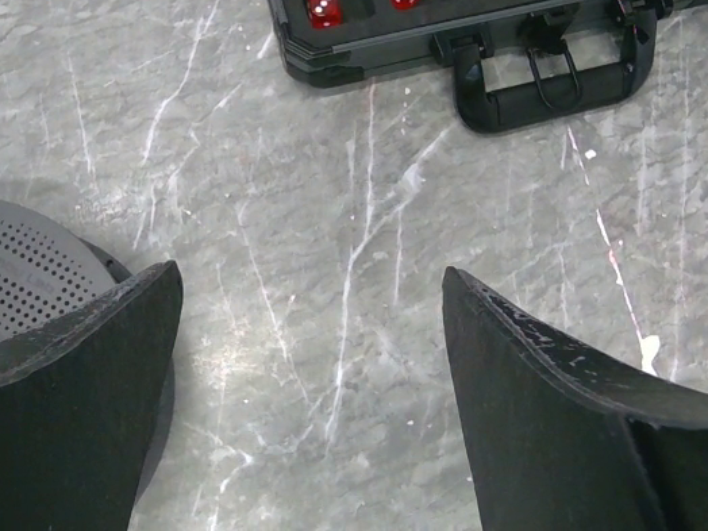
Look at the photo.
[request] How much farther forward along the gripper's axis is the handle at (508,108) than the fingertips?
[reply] 20.3 cm
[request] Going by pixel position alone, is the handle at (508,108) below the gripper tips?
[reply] no
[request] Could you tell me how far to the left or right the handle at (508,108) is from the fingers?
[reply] right 11.5 cm
